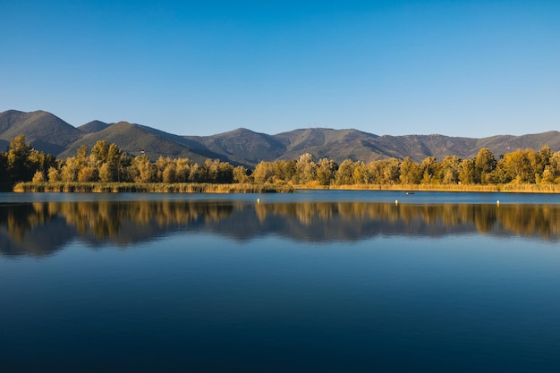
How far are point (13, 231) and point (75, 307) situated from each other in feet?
64.4

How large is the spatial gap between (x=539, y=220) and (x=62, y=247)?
33.8m

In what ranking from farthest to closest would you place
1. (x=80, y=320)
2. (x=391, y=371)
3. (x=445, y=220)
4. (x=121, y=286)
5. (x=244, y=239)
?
(x=445, y=220)
(x=244, y=239)
(x=121, y=286)
(x=80, y=320)
(x=391, y=371)

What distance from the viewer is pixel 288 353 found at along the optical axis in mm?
9492

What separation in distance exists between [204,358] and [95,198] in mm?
65532

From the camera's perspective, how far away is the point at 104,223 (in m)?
34.1

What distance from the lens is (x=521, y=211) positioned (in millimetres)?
46938

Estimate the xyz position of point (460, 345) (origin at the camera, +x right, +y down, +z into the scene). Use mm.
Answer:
(3709, 3276, 9977)

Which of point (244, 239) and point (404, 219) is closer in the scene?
point (244, 239)

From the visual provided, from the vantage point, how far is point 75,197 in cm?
7288

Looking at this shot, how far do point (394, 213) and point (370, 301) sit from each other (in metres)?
32.7

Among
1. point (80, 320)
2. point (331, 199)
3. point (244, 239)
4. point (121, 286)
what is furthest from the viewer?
point (331, 199)

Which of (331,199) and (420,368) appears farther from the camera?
(331,199)

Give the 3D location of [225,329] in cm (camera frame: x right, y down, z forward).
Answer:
(-121, 321, 1087)

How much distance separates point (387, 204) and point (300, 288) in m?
46.1

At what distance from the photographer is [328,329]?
1093 centimetres

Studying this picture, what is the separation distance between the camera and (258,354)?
9.45 metres

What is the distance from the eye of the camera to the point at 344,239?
88.2 feet

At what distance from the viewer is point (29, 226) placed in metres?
31.4

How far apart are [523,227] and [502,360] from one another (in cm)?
2687

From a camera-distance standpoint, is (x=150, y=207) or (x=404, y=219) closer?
(x=404, y=219)

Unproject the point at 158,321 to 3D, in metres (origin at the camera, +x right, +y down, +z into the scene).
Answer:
(-2.87, 3.20, 11.50)

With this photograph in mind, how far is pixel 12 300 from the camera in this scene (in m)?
13.3
